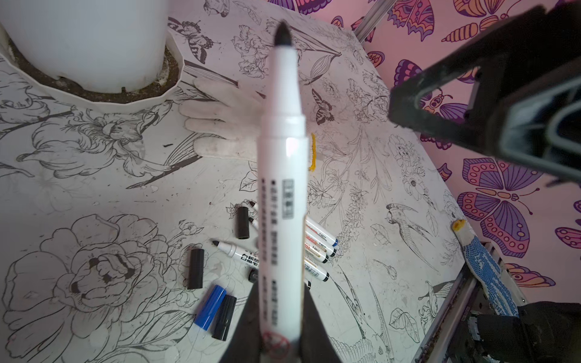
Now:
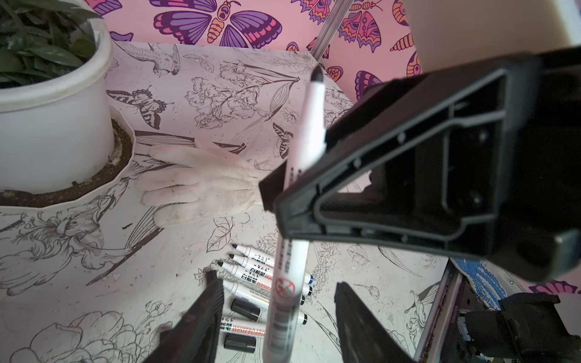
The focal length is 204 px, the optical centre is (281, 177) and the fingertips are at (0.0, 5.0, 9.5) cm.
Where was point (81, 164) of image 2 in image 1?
[134, 69]
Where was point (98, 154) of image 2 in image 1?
[149, 66]
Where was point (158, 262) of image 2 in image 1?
[194, 187]
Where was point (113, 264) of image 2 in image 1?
[152, 176]
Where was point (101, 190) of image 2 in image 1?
[148, 103]
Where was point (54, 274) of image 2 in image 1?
[97, 169]
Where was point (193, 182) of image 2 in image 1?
[234, 122]
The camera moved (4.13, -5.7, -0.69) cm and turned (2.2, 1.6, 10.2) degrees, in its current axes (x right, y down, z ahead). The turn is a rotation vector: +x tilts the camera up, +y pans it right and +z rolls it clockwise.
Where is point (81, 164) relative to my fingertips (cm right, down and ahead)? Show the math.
Same point in image 1: (134, 69)
Lens distortion: small, but non-square pixels can throw off triangulation
Estimated depth: about 22.4 cm
Right of the camera = (x - centre x) * depth / focal length = (81 - 281) * 22.4 / 204 = -22.0 cm
Down from the camera = (y - centre y) * depth / focal length = (164 - 177) * 22.4 / 204 = -1.4 cm
From the fingertips = (right, down, depth) - fingertips = (-22.0, -1.4, 22.4) - (0.0, 5.0, 9.5) = (-22.0, -6.4, 12.9) cm
Between the fingers? no
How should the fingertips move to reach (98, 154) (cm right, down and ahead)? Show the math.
Same point in image 1: (149, 66)
Lens distortion: small, but non-square pixels can throw off triangulation
Estimated depth: about 23.9 cm
Right of the camera: about -21.4 cm
Down from the camera: about -2.5 cm
From the fingertips = (right, down, depth) - fingertips = (-21.4, -2.5, 23.9) - (0.0, 5.0, 9.5) = (-21.4, -7.5, 14.4) cm
Between the fingers? no
